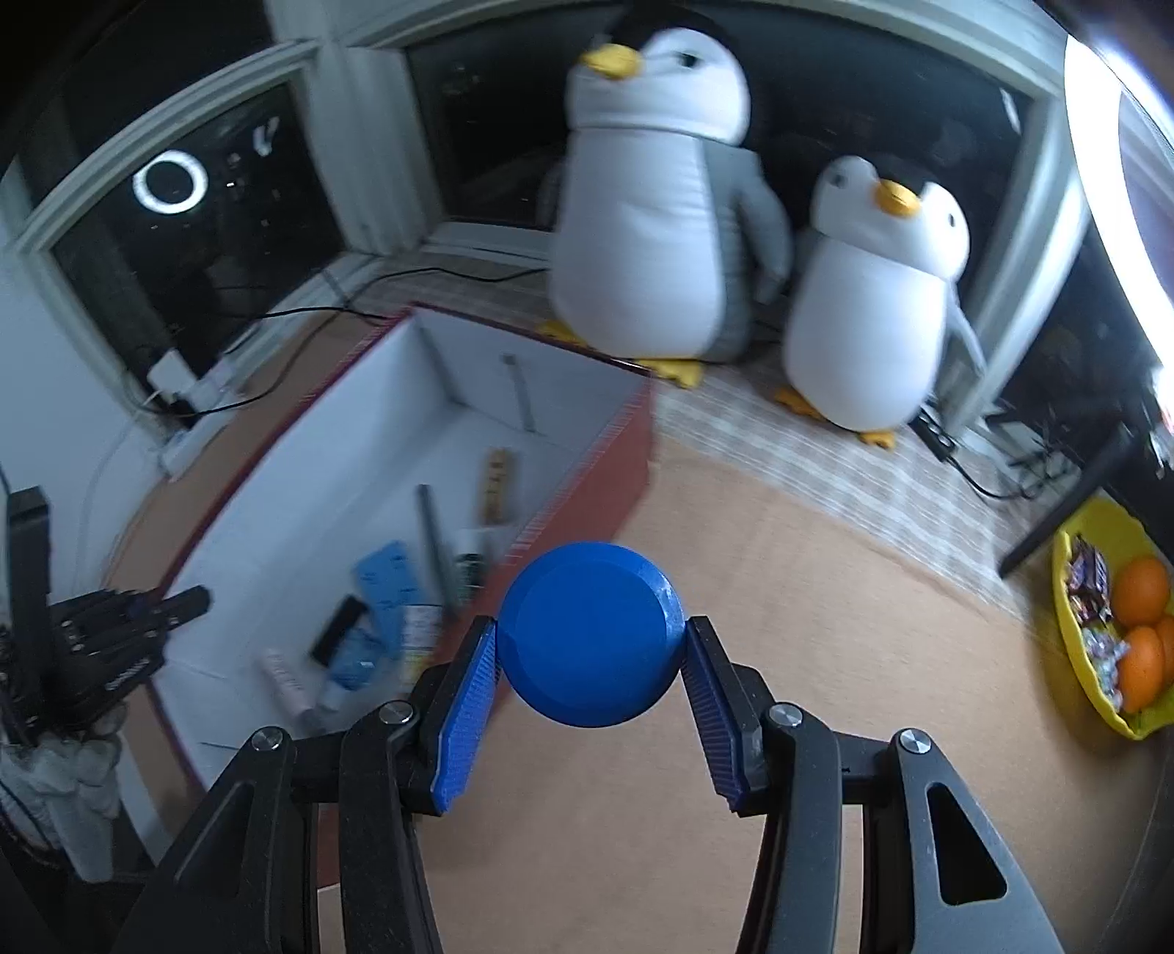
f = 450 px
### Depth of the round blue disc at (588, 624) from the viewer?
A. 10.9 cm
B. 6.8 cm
A.

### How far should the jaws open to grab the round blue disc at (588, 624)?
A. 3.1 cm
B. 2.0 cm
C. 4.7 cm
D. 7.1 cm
C.

